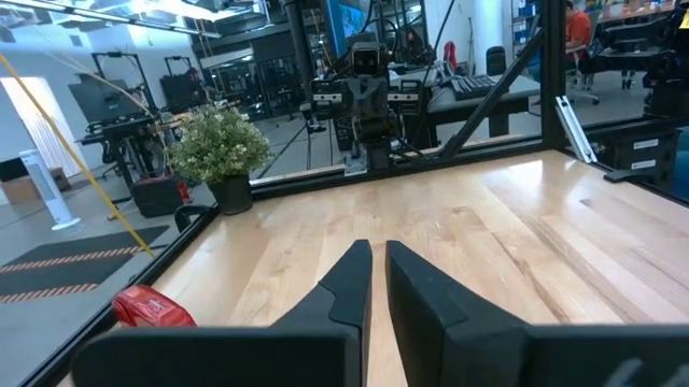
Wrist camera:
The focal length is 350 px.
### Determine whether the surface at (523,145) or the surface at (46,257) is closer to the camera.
surface at (523,145)

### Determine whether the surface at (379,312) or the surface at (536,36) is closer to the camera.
surface at (379,312)

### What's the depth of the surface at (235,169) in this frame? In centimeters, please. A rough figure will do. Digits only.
67

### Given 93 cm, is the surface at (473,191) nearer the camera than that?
Yep.

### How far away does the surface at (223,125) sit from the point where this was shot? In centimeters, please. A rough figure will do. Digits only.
66

